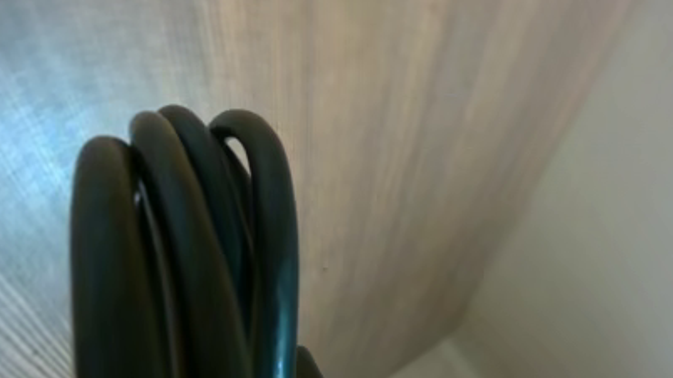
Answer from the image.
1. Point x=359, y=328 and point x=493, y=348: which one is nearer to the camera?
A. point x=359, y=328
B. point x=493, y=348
A.
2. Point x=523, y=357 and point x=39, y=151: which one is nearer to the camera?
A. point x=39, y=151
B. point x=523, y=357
A.
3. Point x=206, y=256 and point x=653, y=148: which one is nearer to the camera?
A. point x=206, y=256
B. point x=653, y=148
A.
